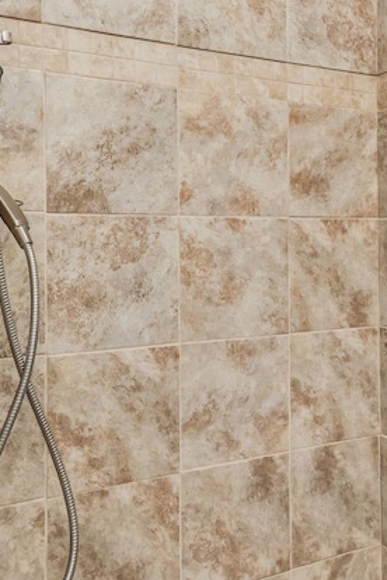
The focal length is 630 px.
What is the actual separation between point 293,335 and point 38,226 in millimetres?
682

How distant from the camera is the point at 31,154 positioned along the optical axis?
1306mm

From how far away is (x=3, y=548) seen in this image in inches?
52.4

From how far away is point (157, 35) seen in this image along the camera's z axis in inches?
55.3

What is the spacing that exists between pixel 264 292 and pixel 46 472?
63cm

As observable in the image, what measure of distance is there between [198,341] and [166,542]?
1.48ft

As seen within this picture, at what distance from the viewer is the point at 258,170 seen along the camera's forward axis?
1529mm

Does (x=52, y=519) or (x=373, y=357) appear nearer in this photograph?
(x=52, y=519)

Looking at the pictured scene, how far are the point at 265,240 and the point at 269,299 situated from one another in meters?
0.15

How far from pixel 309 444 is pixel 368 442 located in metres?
0.20

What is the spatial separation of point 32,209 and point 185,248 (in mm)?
349

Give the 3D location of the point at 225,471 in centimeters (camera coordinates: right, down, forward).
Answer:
(8, 42, 153)

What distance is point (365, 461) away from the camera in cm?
172

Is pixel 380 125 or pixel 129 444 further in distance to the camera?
pixel 380 125

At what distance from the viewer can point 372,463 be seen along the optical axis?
1729 mm

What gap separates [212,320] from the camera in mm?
1496

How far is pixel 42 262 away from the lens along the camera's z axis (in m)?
1.32

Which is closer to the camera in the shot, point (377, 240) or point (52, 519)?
point (52, 519)

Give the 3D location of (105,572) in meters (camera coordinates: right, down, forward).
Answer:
(-0.18, 0.60, 1.41)

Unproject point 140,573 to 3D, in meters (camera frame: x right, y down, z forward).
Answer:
(-0.11, 0.62, 1.45)

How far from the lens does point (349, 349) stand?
168 cm
